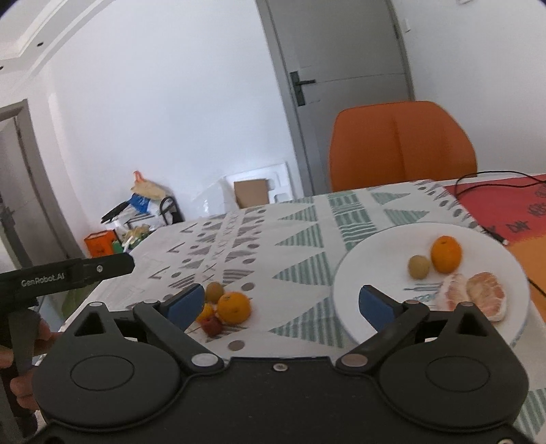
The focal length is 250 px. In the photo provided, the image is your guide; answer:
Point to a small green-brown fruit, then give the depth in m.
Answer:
(419, 266), 0.246 m

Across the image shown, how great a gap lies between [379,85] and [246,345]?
1688 millimetres

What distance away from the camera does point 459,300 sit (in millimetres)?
190

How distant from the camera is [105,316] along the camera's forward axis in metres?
0.068

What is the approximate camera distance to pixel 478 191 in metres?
0.398

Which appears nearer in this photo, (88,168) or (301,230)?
(301,230)

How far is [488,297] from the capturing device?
174mm

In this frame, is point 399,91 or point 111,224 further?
point 111,224

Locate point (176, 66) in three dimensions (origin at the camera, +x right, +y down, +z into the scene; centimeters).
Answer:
(-74.2, -113.9, 144.3)

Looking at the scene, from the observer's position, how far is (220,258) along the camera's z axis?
39.1 centimetres

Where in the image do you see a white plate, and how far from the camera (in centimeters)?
(375, 263), 27.4 centimeters

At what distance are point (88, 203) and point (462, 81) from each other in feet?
10.115

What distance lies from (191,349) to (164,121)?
6.466 ft

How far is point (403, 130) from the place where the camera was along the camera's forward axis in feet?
2.259

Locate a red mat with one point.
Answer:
(505, 208)

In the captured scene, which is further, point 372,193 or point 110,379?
point 372,193

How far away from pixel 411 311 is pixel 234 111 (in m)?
1.743

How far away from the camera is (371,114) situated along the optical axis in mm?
698

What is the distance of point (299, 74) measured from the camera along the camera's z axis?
142.2 cm

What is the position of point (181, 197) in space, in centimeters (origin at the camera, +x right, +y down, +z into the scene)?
(-79.8, -22.8, 192.0)
